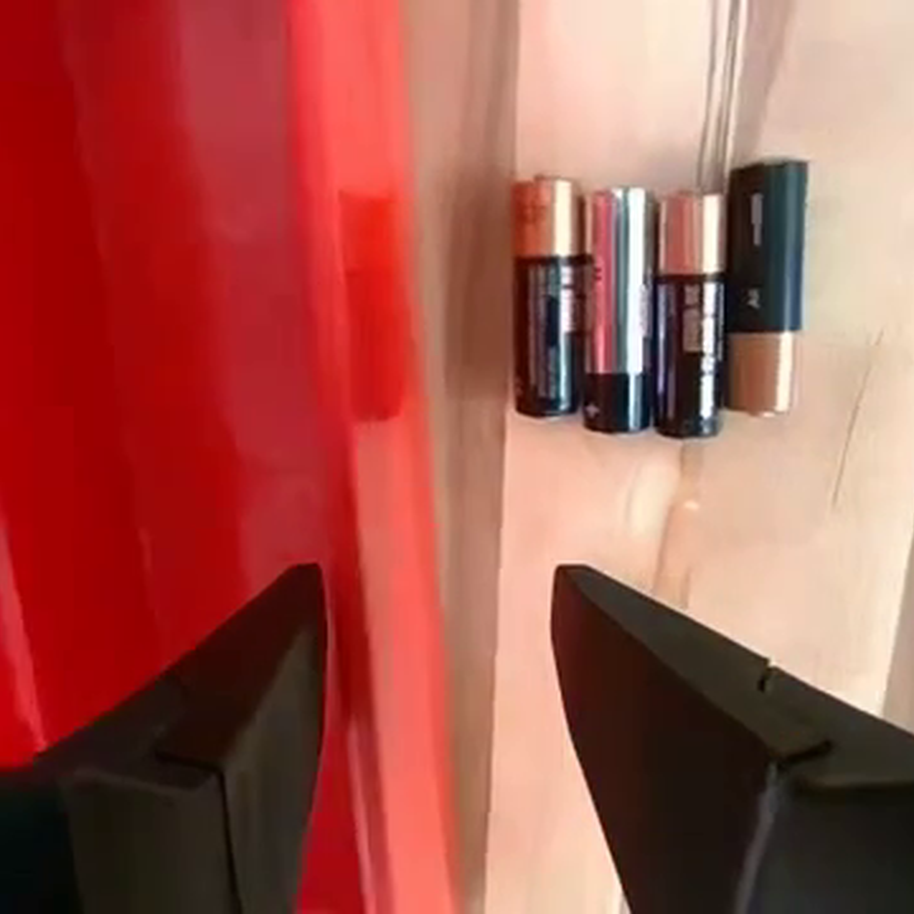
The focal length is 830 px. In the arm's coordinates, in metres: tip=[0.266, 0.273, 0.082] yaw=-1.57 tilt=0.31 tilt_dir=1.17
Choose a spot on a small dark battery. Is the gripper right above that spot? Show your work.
Small dark battery: pixel (689, 328)
Where the gripper would land: (529, 452)
Gap right in the image ≈ 0.032 m
Gap up in the image ≈ 0.029 m
Image right, in the arm's axes = (cos(yaw), sin(yaw)) = (cos(-1.57), sin(-1.57)) = (0.001, -1.000)
Image up, in the arm's axes = (-sin(yaw), cos(yaw)) = (1.000, 0.001)
Move = gap right * image right + gap up * image up = 0.032 * (0.001, -1.000) + 0.029 * (1.000, 0.001) = (0.029, -0.032) m
New position = tip + move = (0.266, 0.273) + (0.029, -0.032) = (0.295, 0.241) m
Length of the move = sqrt(0.029^2 + (-0.032)^2) = 0.043 m
Lined up (within 0.02 m)? 0.043 >= 0.02, so no
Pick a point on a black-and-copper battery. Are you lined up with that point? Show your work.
Black-and-copper battery: pixel (552, 262)
Where the gripper would land: (529, 452)
Gap right in the image ≈ 0.004 m
Gap up in the image ≈ 0.042 m
Image right, in the arm's axes = (cos(yaw), sin(yaw)) = (cos(-1.57), sin(-1.57)) = (0.001, -1.000)
Image up, in the arm's axes = (-sin(yaw), cos(yaw)) = (1.000, 0.001)
Move = gap right * image right + gap up * image up = 0.004 * (0.001, -1.000) + 0.042 * (1.000, 0.001) = (0.042, -0.004) m
New position = tip + move = (0.266, 0.273) + (0.042, -0.004) = (0.308, 0.269) m
Length of the move = sqrt(0.042^2 + (-0.004)^2) = 0.042 m
Lined up (within 0.02 m)? 0.042 >= 0.02, so no
